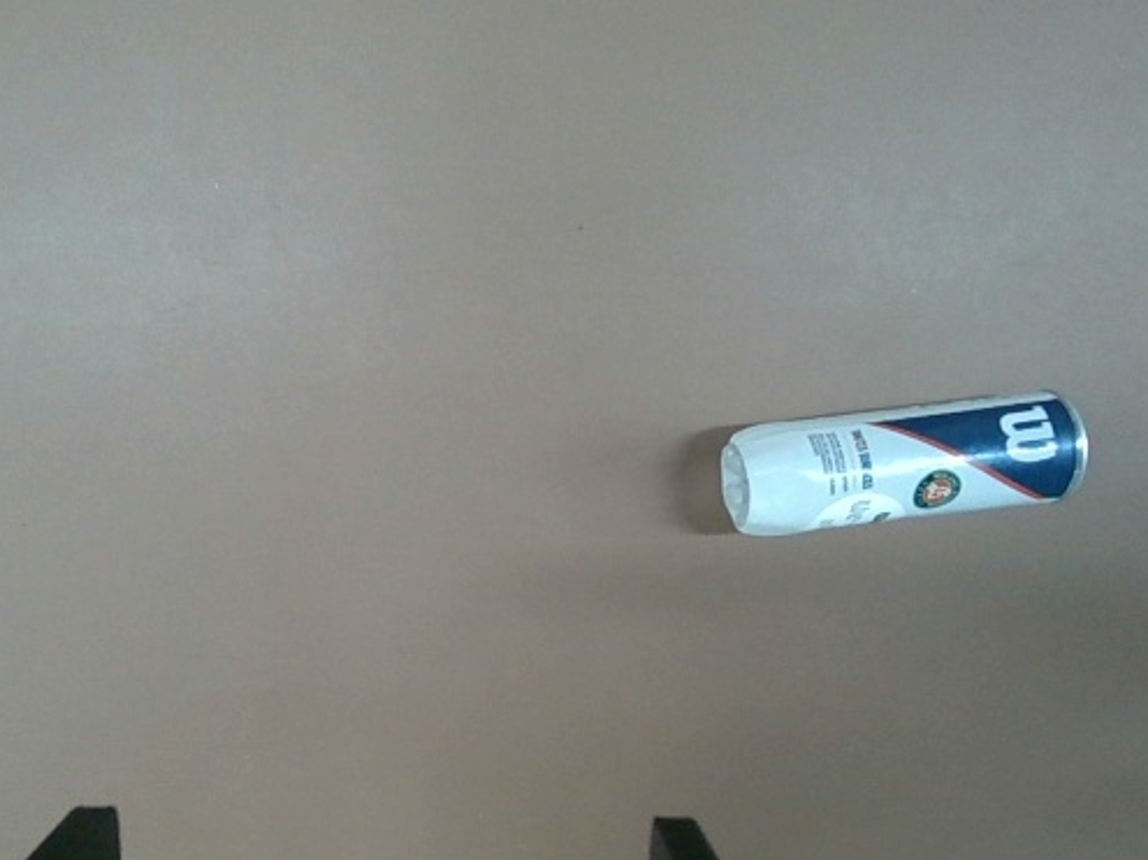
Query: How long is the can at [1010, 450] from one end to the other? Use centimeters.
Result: around 22.4 cm
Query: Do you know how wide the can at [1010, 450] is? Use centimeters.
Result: around 6.9 cm
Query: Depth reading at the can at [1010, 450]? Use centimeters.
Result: around 56.4 cm
